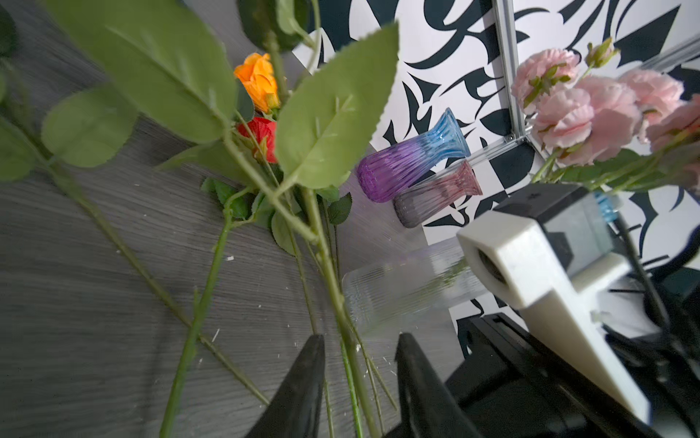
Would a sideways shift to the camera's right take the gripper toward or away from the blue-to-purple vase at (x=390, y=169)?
Toward.
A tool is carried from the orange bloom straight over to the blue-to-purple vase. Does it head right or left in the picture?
Right.
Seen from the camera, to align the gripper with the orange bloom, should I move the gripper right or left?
Left.
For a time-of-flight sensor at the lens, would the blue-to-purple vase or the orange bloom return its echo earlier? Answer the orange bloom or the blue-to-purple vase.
The orange bloom.
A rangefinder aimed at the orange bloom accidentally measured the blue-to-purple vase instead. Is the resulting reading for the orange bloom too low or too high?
Too high.
